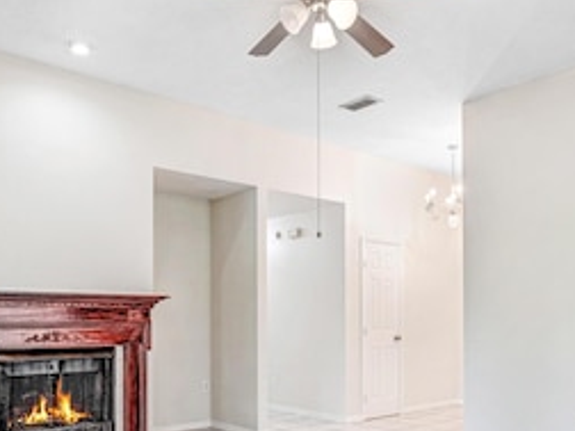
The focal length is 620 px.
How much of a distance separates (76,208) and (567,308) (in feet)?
13.0

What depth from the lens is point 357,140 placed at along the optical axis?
694cm

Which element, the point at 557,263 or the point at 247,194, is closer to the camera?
the point at 557,263

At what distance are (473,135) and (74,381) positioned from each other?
404cm

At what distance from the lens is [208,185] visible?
20.8 ft

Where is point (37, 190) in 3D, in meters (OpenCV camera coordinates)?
(-1.91, -0.16, 4.90)

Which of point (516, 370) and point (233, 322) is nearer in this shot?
point (516, 370)

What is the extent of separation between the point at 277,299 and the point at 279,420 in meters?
1.59

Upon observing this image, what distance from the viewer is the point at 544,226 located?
5.06 m

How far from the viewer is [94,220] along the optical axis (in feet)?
17.0

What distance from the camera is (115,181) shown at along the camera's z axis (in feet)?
17.5

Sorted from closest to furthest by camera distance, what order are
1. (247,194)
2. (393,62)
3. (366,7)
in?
(366,7) < (393,62) < (247,194)

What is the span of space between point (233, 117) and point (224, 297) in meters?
1.90

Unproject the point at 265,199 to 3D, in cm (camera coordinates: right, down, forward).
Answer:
(-22, -12, 651)

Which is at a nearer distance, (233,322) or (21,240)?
(21,240)

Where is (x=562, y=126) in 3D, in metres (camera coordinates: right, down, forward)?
(2.17, -0.67, 5.06)

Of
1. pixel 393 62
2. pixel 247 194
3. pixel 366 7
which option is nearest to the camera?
pixel 366 7

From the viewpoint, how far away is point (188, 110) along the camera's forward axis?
592cm

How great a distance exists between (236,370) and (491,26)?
4030 millimetres

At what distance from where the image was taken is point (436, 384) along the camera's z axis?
314 inches

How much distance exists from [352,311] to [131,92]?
3.35 meters

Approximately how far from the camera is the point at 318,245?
7500mm

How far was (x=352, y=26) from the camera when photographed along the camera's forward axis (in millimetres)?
3597
